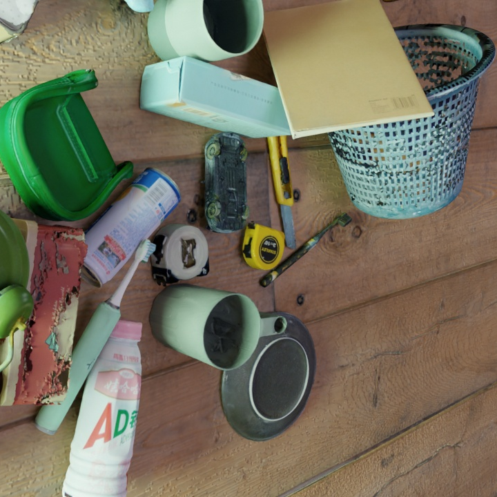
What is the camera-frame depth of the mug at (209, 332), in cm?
72.6
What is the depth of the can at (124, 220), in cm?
67.0
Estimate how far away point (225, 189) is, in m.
0.739
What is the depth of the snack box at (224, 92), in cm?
71.7
